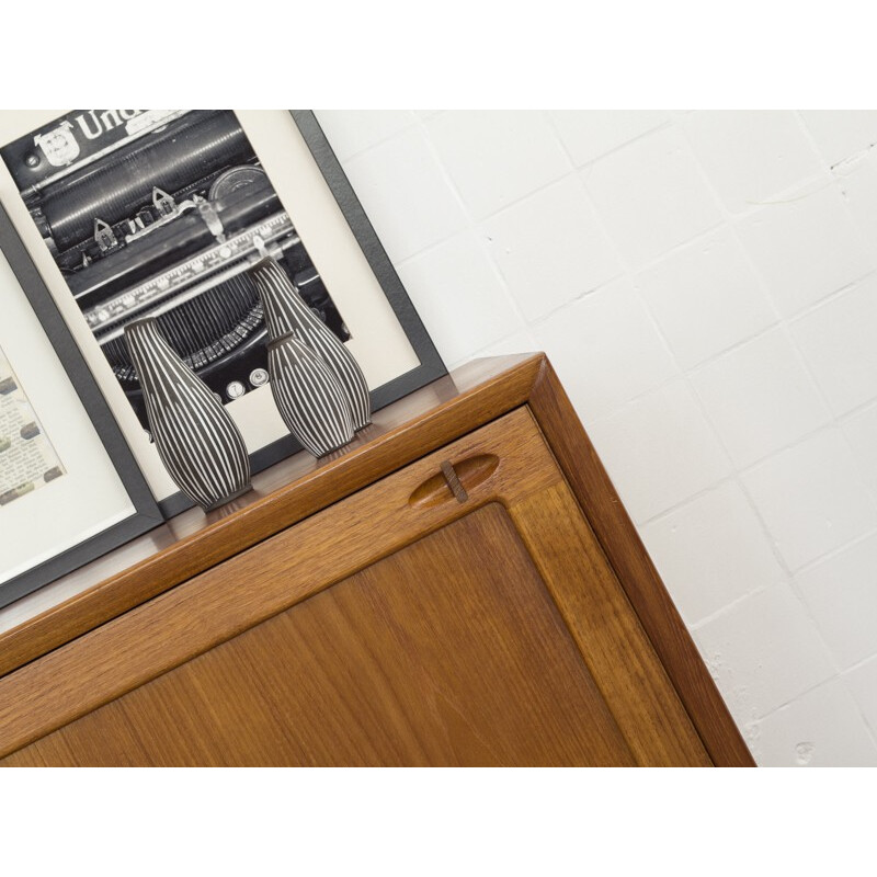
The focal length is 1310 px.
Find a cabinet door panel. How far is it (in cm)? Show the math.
Pixel: (384, 674)
Endpoints: (42, 744), (572, 644)
Size in the image = sqrt((572 - 42)^2 + (744 - 644)^2) = 539 px
Real size: about 50.0 cm
Distance from the camera = focal length * real size / size in the image = 1310 * 50.0 / 539 = 121.5 cm
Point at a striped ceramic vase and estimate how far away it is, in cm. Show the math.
Pixel: (186, 422)
Endpoints: (136, 321), (228, 501)
Size in the image = sqrt((228 - 136)^2 + (501 - 321)^2) = 202 px
Real size: about 21.6 cm
Distance from the camera = focal length * real size / size in the image = 1310 * 21.6 / 202 = 140.1 cm
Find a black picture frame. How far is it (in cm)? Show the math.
Pixel: (386, 284)
Endpoints: (297, 452), (314, 113)
Size in the image = sqrt((314 - 297)^2 + (452 - 113)^2) = 339 px
Real size: about 42.5 cm
Distance from the camera = focal length * real size / size in the image = 1310 * 42.5 / 339 = 164.2 cm
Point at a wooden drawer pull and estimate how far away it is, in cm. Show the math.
Pixel: (454, 480)
Endpoints: (409, 504), (498, 458)
Size in the image = sqrt((498 - 409)^2 + (504 - 458)^2) = 100 px
Real size: about 9.3 cm
Distance from the camera = focal length * real size / size in the image = 1310 * 9.3 / 100 = 121.8 cm
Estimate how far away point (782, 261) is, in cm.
172.0
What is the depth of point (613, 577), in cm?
123.4
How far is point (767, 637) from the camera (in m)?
1.746
